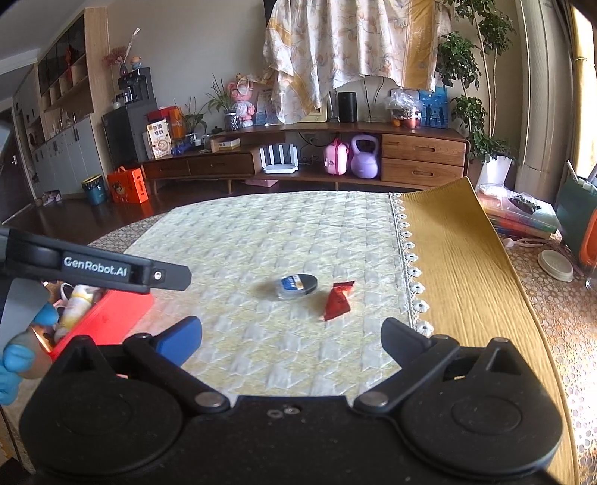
How far off is the packet at (x=338, y=300) from the tin at (x=297, y=285) (millimeters)? Return JSON.
Answer:
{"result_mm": 58}
Pick the farther one: the red box at (x=108, y=321) or the spot at pixel (x=275, y=475). Return JSON.
Answer:
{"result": "red box at (x=108, y=321)"}
Which is the more faraway one, the tin at (x=297, y=285) or the spot at pixel (x=84, y=154)? Return JSON.
Answer:
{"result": "spot at pixel (x=84, y=154)"}
closer one? the spot at pixel (x=350, y=222) / the spot at pixel (x=286, y=350)
Return JSON.
Answer:
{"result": "spot at pixel (x=286, y=350)"}
need distance the spot at pixel (x=286, y=350) to the red box at (x=108, y=321)
Answer in millimeters. Return JSON.
Answer:
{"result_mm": 219}
